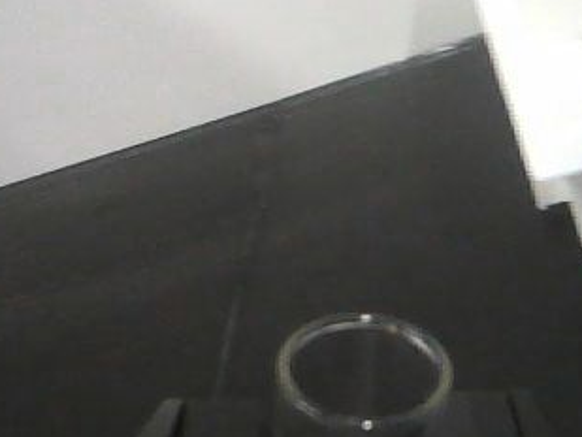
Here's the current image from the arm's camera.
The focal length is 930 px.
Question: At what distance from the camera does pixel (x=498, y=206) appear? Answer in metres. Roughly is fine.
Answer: 0.44 metres

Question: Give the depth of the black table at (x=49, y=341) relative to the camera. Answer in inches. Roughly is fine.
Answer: 20 inches

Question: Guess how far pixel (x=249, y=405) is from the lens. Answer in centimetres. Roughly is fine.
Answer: 10 centimetres

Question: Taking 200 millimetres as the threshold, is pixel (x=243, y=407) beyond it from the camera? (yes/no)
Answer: no

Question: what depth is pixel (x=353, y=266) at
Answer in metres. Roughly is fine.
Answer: 0.45 metres

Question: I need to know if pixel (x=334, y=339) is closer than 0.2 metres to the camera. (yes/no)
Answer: yes

